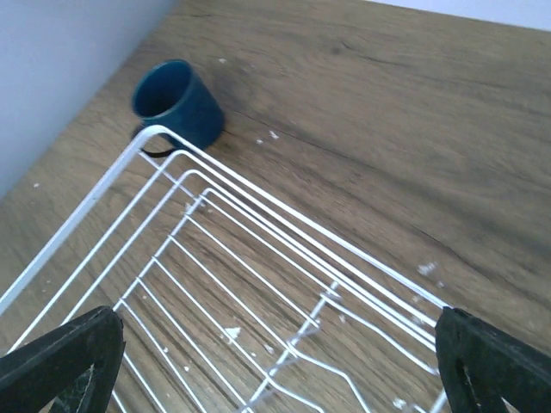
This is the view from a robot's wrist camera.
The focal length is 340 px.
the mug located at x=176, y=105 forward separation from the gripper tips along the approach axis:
0.32m.
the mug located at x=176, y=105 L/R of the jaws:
Left.
